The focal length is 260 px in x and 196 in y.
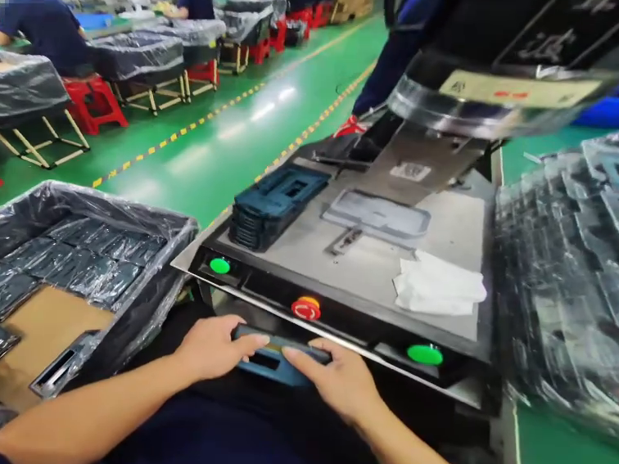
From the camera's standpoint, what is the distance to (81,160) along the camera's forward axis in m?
1.44

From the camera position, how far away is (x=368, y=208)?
0.52m

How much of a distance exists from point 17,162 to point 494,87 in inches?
96.62

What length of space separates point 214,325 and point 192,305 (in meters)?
0.30

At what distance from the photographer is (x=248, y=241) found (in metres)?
0.39

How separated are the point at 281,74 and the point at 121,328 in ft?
12.13

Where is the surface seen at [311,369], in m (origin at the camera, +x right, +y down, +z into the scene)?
(-0.002, 0.218, 0.342)

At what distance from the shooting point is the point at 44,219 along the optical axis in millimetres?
560

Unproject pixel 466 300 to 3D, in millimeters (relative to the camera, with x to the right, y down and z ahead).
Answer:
(194, 122, 460)

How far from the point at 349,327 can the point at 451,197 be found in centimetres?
40.1

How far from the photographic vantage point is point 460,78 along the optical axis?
0.825 feet

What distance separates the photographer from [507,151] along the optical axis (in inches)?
35.73

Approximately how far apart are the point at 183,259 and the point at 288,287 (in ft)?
0.66

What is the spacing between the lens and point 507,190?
68.9 cm

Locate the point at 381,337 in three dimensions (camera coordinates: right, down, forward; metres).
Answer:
(0.089, 0.194, 0.430)

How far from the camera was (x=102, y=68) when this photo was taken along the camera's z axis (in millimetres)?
1383

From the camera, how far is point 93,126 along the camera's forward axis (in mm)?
1581
